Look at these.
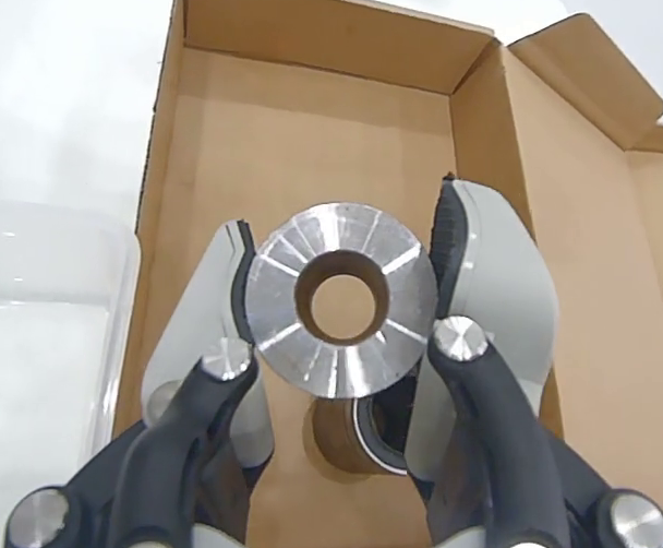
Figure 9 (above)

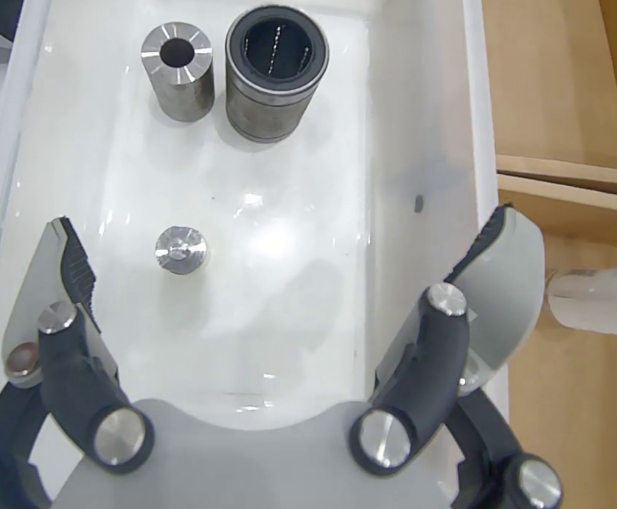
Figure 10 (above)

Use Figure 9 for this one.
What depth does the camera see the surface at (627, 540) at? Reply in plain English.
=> Looks like 2.7 inches.
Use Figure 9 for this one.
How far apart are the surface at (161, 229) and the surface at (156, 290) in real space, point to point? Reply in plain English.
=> Best guess: 1.5 inches.
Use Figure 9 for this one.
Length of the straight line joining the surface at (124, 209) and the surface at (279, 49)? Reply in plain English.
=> Estimated: 5.9 inches.
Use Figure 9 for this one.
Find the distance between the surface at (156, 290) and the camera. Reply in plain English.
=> About 11.9 inches from the camera.
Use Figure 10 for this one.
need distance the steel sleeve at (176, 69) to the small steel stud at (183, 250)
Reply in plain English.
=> Around 3.8 inches, point to point.
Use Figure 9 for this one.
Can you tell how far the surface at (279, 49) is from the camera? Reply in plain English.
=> Around 14.0 inches.
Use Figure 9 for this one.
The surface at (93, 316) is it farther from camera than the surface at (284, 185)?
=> no
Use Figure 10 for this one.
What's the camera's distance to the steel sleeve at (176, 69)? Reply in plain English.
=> Depth: 6.6 inches.
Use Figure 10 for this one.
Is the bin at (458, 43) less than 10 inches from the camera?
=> yes
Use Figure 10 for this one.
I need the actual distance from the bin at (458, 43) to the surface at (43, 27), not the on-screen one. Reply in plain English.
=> Looks like 7.1 inches.
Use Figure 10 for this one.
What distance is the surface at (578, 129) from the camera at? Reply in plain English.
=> Looks like 10.8 inches.
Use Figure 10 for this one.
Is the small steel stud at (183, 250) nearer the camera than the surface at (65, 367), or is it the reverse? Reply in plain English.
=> The surface at (65, 367) is the nearer one.
